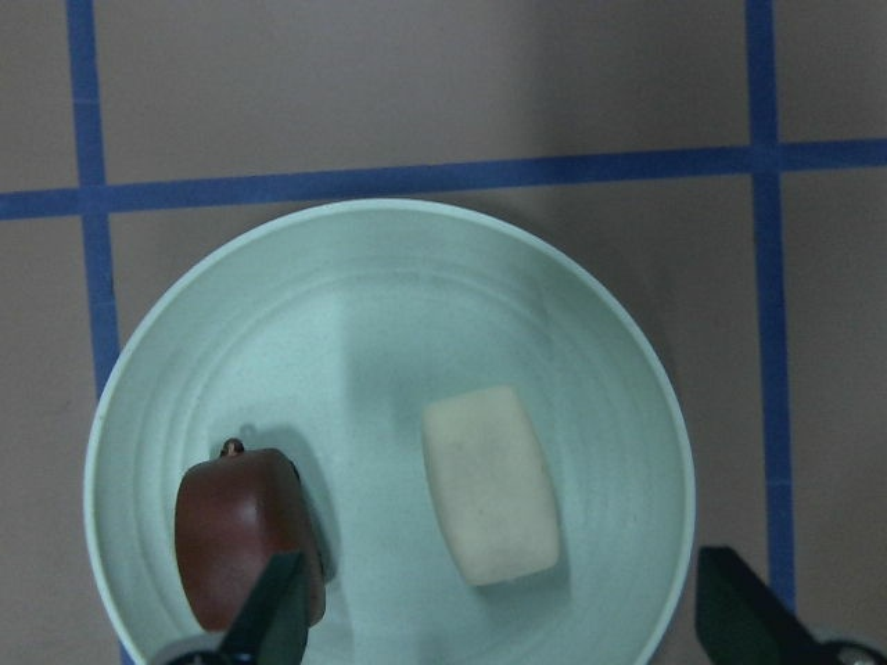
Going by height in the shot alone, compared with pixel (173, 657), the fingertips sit higher.
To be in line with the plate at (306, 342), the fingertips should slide 6.2cm left.
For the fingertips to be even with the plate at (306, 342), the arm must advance 7.2cm.
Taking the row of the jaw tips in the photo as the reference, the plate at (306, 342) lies above it.
